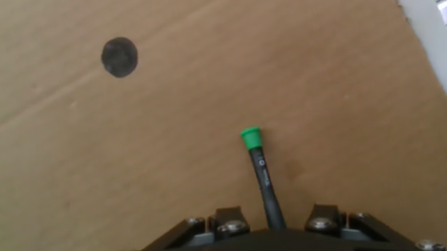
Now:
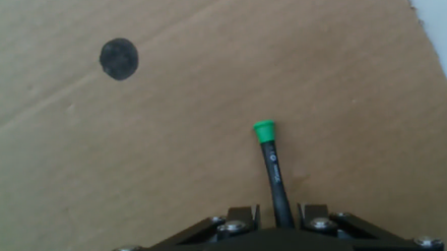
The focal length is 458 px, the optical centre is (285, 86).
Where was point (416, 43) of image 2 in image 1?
[404, 40]
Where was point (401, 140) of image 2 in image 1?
[392, 135]
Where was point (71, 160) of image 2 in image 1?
[72, 155]
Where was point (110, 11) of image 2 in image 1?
[110, 12]
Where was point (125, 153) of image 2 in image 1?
[124, 149]
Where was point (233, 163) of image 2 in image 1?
[228, 158]
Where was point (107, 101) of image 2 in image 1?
[106, 98]
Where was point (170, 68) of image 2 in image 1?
[166, 66]
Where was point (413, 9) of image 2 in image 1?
[401, 7]
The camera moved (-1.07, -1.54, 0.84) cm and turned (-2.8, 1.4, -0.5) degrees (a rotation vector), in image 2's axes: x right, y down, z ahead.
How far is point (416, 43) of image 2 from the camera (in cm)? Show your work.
Same point in image 1: (404, 40)
Lens distortion: small
Corrected for the turn = (404, 40) rotated by (2.8, -1.4, 0.5) degrees = (393, 19)
Disparity in y = 19 - 43 = -24 px
Pixels from centre = 19 - 86 = -67 px
Depth = (focal length * move down - pixels from centre * move ahead) / disparity = (458 * (-1.54) - (-67) * 0.84) / (-24) = (-705.32 - (-56.28)) / (-24) = -649.04 / (-24) = 27.0 cm
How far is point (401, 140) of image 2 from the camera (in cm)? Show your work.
Same point in image 1: (392, 135)
Lens distortion: small
Corrected for the turn = (392, 135) rotated by (2.8, -1.4, 0.5) degrees = (380, 113)
Disparity in y = 113 - 140 = -27 px
Pixels from centre = 113 - 86 = 27 px
Depth = (focal length * move down - pixels from centre * move ahead) / disparity = (458 * (-1.54) - 27 * 0.84) / (-27) = (-705.32 - 22.68) / (-27) = -728 / (-27) = 27.0 cm
